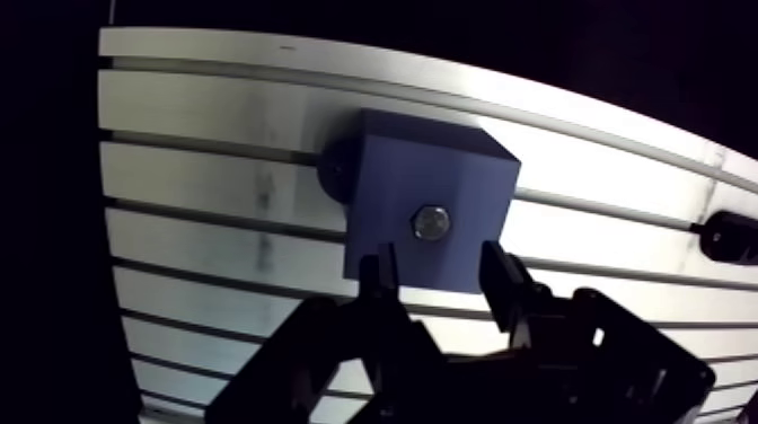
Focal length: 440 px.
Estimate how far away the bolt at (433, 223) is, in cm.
21.4
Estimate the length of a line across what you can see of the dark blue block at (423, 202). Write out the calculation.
Actual size ~ 7.4 cm
Opposite edges: (354, 193), (506, 214)
Apparent size = sqrt((506 - 354)**2 + (214 - 193)**2) = 153 px
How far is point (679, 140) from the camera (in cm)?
25.5
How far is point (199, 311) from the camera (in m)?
0.313
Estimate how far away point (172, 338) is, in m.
0.326
